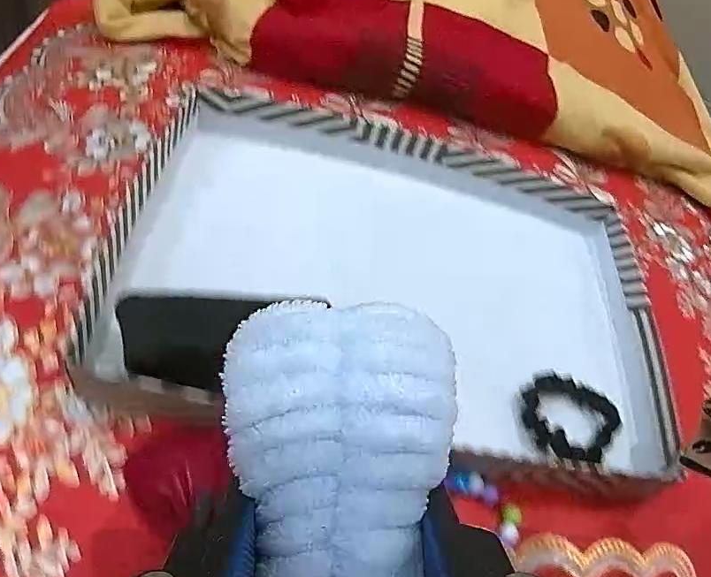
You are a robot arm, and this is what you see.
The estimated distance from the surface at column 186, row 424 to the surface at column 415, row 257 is 7.1 in.
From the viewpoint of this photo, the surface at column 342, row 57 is 17.0 in away.
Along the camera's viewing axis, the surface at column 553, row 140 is 19.0 in out.
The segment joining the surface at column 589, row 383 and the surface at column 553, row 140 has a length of 10.2 in.
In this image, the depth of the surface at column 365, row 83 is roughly 17.6 in.
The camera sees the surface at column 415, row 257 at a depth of 13.7 in.
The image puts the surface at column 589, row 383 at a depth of 12.7 in.
